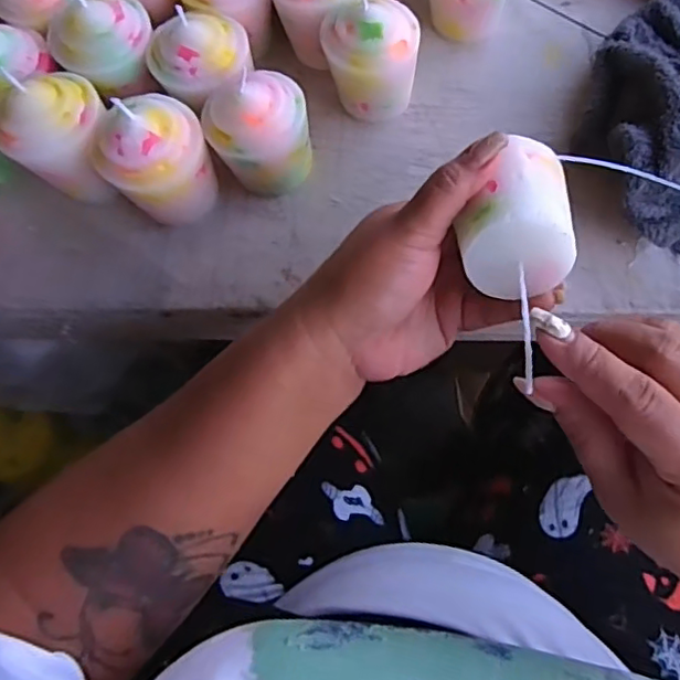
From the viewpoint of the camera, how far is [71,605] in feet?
0.998

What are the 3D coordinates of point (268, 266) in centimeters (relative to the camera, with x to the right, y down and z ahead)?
(-4.1, -4.6, 39.3)

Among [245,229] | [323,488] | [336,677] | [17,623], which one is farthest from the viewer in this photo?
[323,488]

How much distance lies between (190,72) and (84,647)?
0.283m

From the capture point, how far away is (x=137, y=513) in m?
0.306

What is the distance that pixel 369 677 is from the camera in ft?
0.805

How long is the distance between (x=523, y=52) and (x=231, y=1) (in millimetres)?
197

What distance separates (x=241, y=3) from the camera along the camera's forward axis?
1.258ft

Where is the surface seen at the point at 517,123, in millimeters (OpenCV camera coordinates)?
(116, -142, 396)

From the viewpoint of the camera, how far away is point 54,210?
41.0 centimetres

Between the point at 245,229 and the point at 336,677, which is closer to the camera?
the point at 336,677

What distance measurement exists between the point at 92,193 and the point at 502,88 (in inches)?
10.44

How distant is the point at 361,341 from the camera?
29.0 centimetres

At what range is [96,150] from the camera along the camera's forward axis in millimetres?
349

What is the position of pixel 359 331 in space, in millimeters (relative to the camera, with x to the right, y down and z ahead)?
(9, -5, 286)

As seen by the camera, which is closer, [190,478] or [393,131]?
[190,478]

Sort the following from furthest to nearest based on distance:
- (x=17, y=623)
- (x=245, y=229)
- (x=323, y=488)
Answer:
(x=323, y=488), (x=245, y=229), (x=17, y=623)

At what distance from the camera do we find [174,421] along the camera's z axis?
1.021 feet

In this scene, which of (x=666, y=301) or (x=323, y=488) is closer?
(x=666, y=301)

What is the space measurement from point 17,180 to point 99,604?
0.252 metres

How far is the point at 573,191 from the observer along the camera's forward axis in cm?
37.4

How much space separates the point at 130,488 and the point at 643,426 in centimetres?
21.6

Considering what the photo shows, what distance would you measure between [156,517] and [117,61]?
9.81 inches
